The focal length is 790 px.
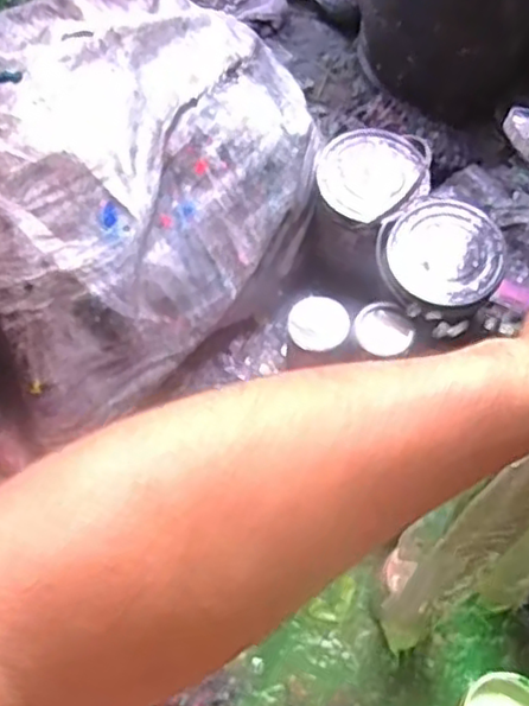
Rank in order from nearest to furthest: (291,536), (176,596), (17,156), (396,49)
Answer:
(176,596), (291,536), (17,156), (396,49)

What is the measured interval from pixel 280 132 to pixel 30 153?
35.4 centimetres

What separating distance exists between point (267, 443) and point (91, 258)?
943 millimetres

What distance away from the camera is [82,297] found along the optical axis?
116.3 centimetres

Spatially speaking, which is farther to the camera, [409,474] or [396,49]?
[396,49]

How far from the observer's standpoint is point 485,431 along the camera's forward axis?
296 mm

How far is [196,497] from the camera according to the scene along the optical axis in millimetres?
239

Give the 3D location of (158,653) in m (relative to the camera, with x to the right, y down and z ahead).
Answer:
(-0.031, 0.090, 0.244)

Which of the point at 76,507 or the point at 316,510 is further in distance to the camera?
the point at 316,510

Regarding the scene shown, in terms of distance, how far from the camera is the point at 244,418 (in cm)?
26.1

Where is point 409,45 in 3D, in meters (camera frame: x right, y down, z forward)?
(0.256, -0.540, 1.356)

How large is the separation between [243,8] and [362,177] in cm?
59.4

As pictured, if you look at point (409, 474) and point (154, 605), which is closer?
point (154, 605)

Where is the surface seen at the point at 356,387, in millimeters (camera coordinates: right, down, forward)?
(34, 13, 286)

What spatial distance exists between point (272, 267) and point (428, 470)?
3.214 feet

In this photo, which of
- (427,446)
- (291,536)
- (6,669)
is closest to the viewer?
(6,669)

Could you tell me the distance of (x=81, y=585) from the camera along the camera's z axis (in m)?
0.219

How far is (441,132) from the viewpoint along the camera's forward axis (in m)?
1.434

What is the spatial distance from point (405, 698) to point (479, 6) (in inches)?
41.77

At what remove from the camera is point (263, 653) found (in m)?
1.139

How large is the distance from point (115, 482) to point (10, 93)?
1.088 meters

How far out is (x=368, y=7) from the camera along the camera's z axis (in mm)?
1376

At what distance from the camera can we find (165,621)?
23.6 cm
